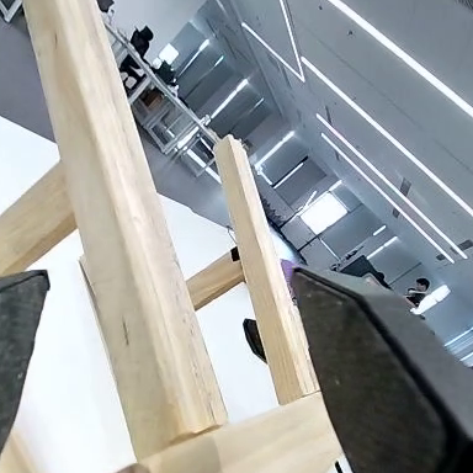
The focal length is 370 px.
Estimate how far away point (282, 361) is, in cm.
23.0
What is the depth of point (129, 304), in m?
0.104
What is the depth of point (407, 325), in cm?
6.2
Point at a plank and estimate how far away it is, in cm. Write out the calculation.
Pixel: (285, 341)
Edges: (244, 273), (279, 264)
Size in pixels = sqrt((279 - 244)^2 + (273 - 264)^2) = 36 px
Physical size: about 2.4 cm
Depth = focal length * physical size / size in pixels = 370 * 2.4 / 36 = 24.7 cm
